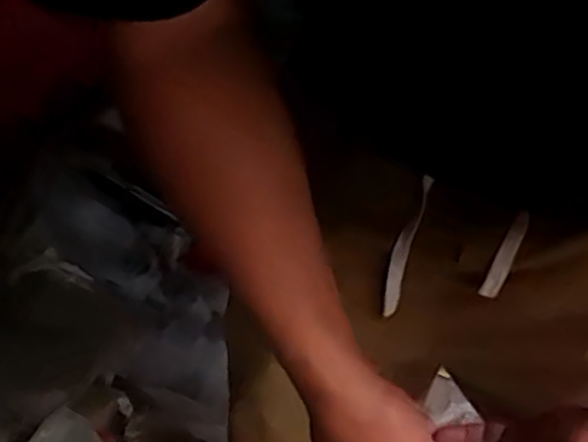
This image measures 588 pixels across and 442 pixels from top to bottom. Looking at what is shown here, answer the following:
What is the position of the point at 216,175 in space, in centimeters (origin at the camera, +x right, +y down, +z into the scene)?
(-4.8, -2.6, 43.1)

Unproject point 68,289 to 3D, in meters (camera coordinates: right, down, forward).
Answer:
(-0.434, 0.131, 1.311)

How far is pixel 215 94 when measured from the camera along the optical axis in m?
0.426

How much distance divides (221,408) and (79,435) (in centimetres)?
37.3

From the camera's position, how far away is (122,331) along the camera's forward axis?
1340 mm

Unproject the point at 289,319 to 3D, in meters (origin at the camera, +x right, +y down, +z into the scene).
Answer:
(-0.004, 0.063, 0.443)

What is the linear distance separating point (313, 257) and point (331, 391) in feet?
0.282

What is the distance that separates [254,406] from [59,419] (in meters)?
0.371

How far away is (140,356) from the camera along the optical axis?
52.45 inches

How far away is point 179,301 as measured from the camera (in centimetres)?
144.2

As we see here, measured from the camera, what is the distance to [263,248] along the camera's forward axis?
441 millimetres

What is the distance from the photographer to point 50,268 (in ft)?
4.326

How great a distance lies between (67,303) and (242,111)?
0.962 meters

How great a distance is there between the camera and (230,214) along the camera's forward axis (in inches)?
17.17

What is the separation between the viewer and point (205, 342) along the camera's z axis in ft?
4.620

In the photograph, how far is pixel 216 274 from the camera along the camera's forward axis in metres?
1.503
